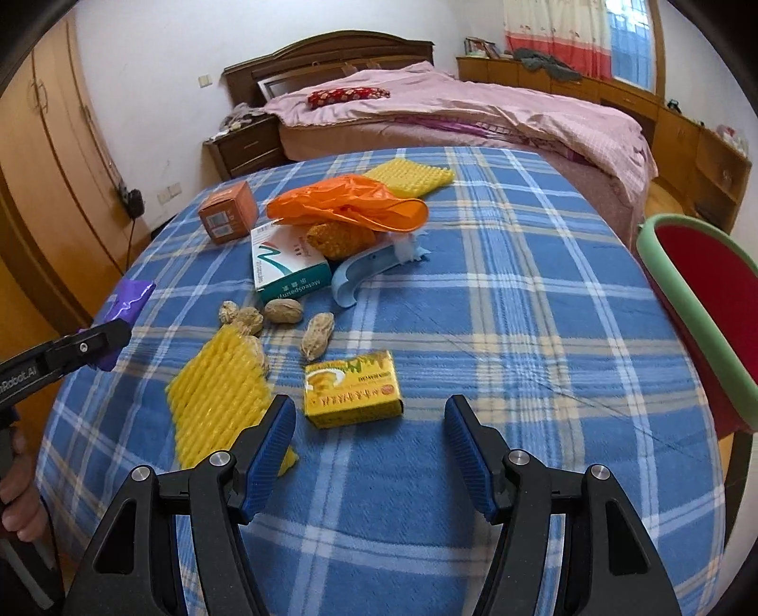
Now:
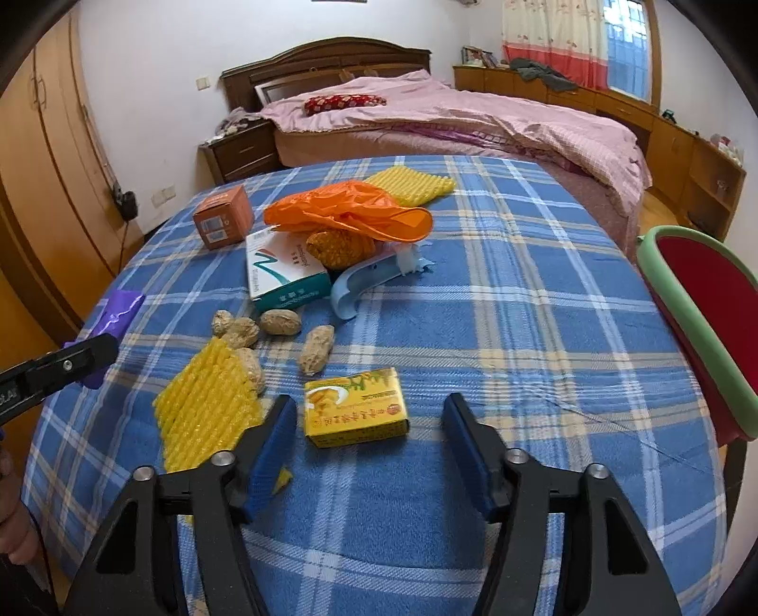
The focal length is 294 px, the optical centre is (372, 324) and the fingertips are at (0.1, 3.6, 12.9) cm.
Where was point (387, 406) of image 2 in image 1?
[381, 386]
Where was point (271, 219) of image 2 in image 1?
[273, 213]
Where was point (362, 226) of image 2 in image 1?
[360, 218]
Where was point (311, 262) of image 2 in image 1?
[313, 253]
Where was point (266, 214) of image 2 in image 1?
[269, 208]
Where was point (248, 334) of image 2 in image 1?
[253, 323]
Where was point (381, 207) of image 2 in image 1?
[378, 199]
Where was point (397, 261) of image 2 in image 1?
[395, 250]
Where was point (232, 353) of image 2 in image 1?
[242, 341]
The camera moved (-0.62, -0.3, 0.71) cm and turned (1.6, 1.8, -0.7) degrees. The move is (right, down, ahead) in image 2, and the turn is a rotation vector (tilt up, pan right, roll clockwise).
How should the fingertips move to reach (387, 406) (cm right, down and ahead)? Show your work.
Same point in image 1: (381, 386)
Lens distortion: small
With the camera's turn undone = (381, 386) rotated by (-1.6, -1.8, 0.7) degrees = (371, 395)
Shift in x = 371 − 387 = -16 px
Pixels from centre = 371 − 372 = -1 px
Depth = (focal length × move right − pixels from centre × move ahead) ÷ shift = (294 × (-0.62) − (-1) × 0.71) ÷ (-16) = (-182.28 − (-0.71)) ÷ (-16) = -181.57 ÷ (-16) = 11.3 cm
Right of the camera = (x − centre x) × depth ÷ focal length = (387 − 372) × 11.3 ÷ 294 = 0.6 cm
Down from the camera = (y − centre y) × depth ÷ focal length = (406 − 324) × 11.3 ÷ 294 = 3.2 cm
Offset = (right, down, depth) − fingertips = (0.6, 3.2, 11.3) − (0.1, 3.6, 12.9) = (0.5, -0.4, -1.6) cm
Would closing now pinch that exact spot? yes
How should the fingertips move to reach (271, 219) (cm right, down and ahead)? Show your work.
Same point in image 1: (273, 213)
Lens distortion: small
With the camera's turn undone = (273, 213) rotated by (-1.6, -1.8, 0.7) degrees = (265, 220)
Shift in x = 265 − 271 = -6 px, too small to triangulate
Depth ≈ 18.3 cm
Right of the camera ≈ -6.9 cm
Down from the camera ≈ -7.2 cm
Offset = (right, down, depth) − fingertips = (-6.9, -7.2, 18.3) − (0.1, 3.6, 12.9) = (-7.0, -10.8, 5.4) cm
Would closing now pinch that exact spot? no
